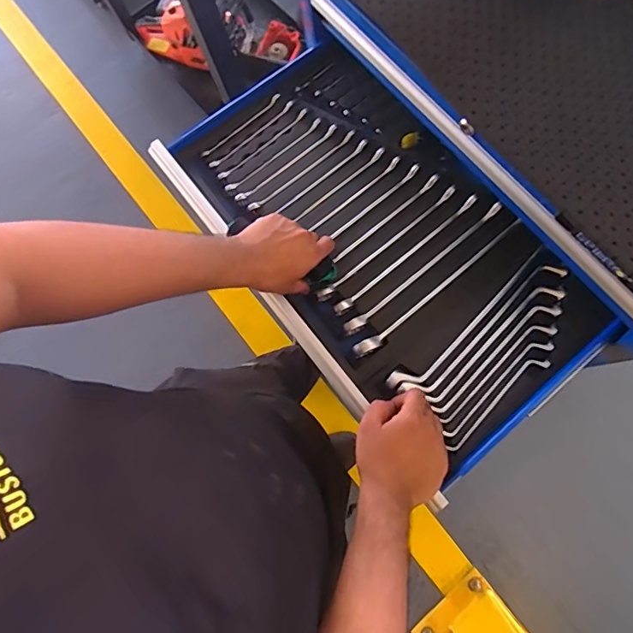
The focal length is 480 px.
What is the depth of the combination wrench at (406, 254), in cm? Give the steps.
Opposite edges: (337, 312), (478, 195)
Physical size across the line of sight ≈ 24.8 cm
Size in pixels = √((478 - 337)² + (312 - 195)²) = 183 px
Depth = focal length · physical size / size in pixels = 480 · 24.8 / 183 = 65.0 cm
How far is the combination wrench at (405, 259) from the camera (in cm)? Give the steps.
Opposite edges: (344, 328), (497, 201)
Physical size across the line of sight ≈ 26.9 cm
Size in pixels = √((497 - 344)² + (328 - 201)²) = 199 px
Depth = focal length · physical size / size in pixels = 480 · 26.9 / 199 = 64.9 cm
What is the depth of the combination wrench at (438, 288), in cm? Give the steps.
Opposite edges: (351, 351), (508, 212)
Physical size across the line of sight ≈ 27.4 cm
Size in pixels = √((508 - 351)² + (351 - 212)²) = 210 px
Depth = focal length · physical size / size in pixels = 480 · 27.4 / 210 = 62.6 cm
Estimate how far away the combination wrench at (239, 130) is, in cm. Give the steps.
Opposite edges: (207, 162), (281, 103)
Physical size across the line of sight ≈ 14.1 cm
Size in pixels = √((281 - 207)² + (162 - 103)²) = 95 px
Depth = focal length · physical size / size in pixels = 480 · 14.1 / 95 = 71.2 cm
